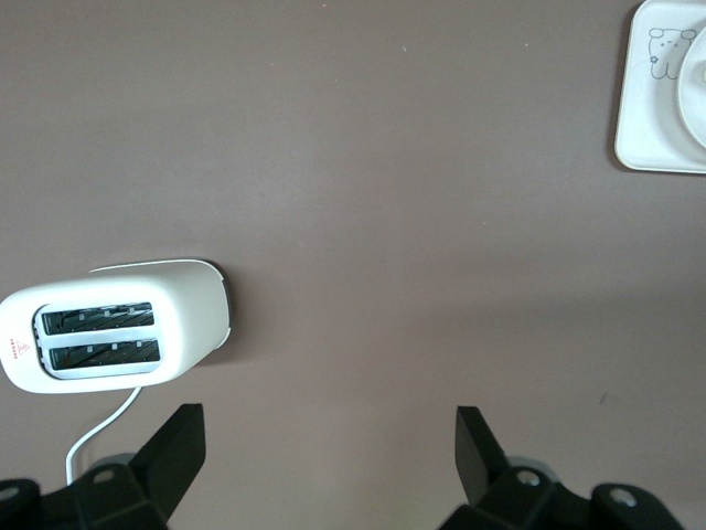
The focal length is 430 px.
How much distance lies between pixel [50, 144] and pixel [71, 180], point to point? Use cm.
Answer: approximately 5.8 centimetres
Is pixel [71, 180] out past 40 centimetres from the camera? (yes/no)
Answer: yes
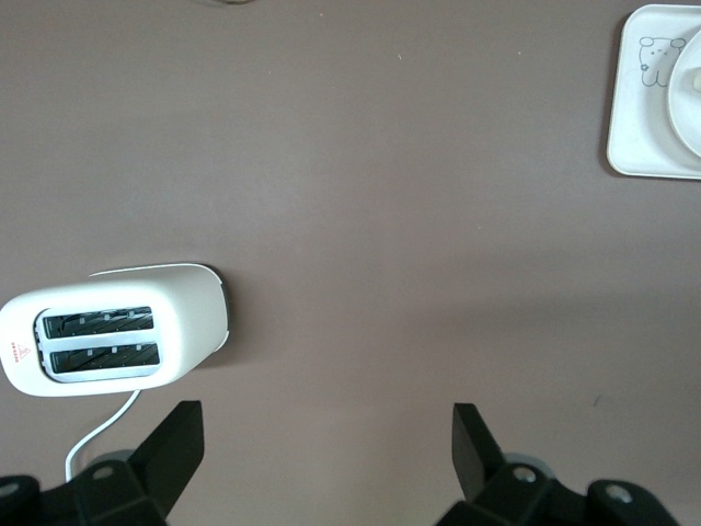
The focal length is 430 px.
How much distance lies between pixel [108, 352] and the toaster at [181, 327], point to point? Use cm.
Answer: approximately 14.2 centimetres
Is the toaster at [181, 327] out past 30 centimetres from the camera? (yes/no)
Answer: yes
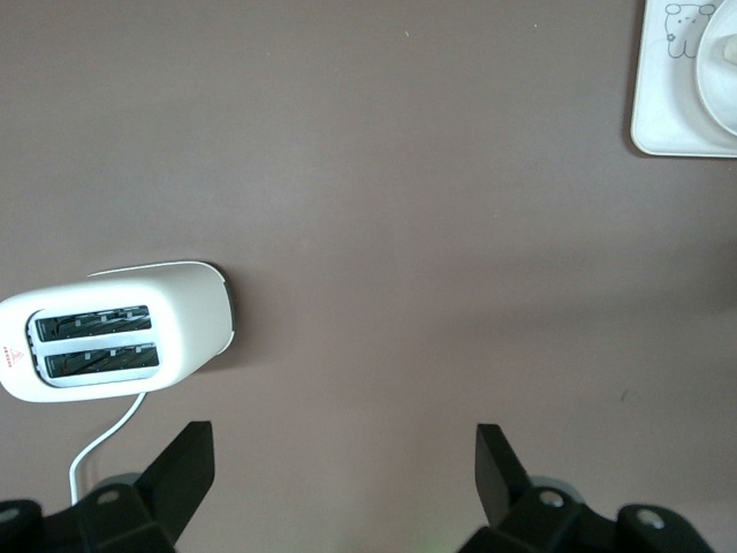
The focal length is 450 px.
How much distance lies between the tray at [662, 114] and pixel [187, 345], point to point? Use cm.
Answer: approximately 64.8 centimetres
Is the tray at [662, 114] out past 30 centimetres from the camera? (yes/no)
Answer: yes
